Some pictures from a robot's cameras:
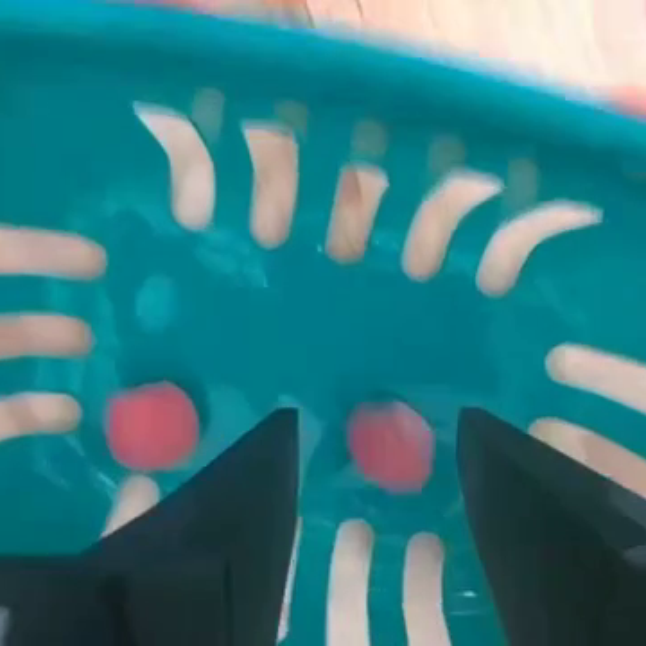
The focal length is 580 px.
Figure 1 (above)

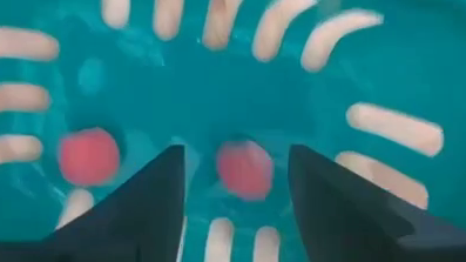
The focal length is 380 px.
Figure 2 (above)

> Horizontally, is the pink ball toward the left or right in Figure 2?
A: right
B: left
B: left
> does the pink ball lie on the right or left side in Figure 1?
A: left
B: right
A: left
